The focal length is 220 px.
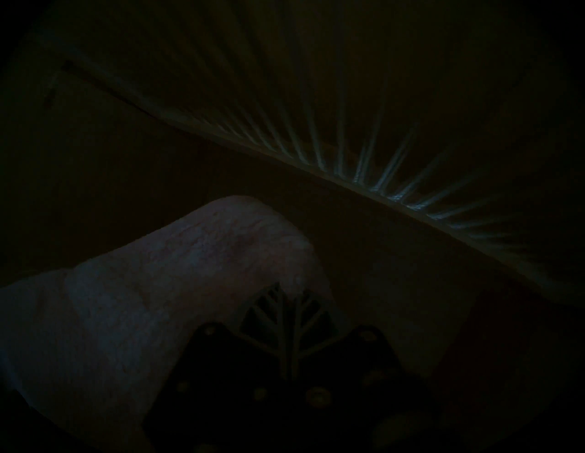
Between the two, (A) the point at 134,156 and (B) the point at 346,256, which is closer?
(A) the point at 134,156

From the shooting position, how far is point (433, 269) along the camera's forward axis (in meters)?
0.244

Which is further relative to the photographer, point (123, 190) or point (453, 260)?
point (453, 260)

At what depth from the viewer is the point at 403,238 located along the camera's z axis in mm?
253

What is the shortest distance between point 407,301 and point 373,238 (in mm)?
86

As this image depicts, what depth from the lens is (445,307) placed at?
240 mm

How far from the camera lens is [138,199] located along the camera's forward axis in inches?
8.56

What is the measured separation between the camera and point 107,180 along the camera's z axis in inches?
7.00

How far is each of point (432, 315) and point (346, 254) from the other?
0.126 metres

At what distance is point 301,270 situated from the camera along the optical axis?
11.8 centimetres

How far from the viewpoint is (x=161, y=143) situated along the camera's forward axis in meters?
0.215

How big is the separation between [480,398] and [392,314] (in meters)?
0.129

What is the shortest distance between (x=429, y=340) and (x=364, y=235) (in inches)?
6.00

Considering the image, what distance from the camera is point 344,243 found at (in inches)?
10.71

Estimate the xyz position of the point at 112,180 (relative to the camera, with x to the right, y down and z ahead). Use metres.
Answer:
(-0.161, -0.040, 0.183)

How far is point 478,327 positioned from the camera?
205mm

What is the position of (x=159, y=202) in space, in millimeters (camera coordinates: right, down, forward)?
(-149, -25, 245)

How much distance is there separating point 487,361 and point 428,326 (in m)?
0.083

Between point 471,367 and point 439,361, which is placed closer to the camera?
point 471,367

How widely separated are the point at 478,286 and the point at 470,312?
0.031 meters

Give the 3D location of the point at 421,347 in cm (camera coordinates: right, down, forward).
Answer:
(16.2, 15.1, 24.6)
